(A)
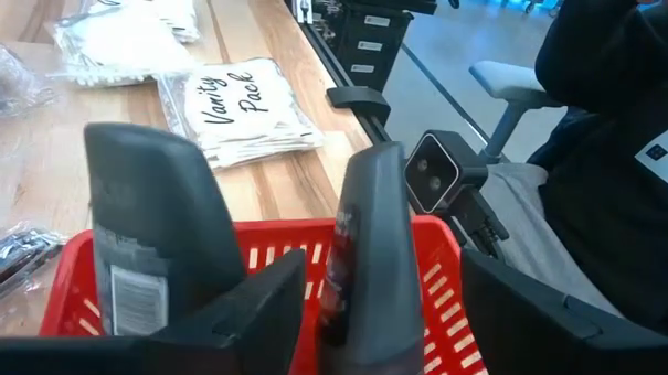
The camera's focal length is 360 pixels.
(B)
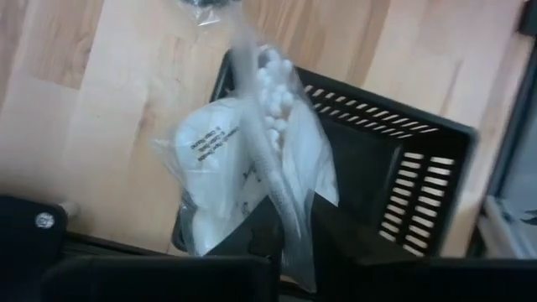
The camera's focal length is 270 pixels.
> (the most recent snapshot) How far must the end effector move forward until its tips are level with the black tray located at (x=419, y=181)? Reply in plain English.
Moving straight along its axis, the tool tip reaches the level of the black tray located at (x=419, y=181) after 7.2 centimeters.
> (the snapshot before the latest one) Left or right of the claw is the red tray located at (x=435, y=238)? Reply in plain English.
To line up with the red tray located at (x=435, y=238), the gripper must shift right.
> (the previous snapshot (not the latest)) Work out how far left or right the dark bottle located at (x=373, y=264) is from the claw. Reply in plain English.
The lateral move that lines the hand up with the dark bottle located at (x=373, y=264) is 0.5 centimeters to the left.
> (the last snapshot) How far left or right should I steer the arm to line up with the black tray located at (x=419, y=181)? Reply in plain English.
Seen from the wrist camera, the black tray located at (x=419, y=181) is offset from the fingertips by 9.3 centimeters to the right.
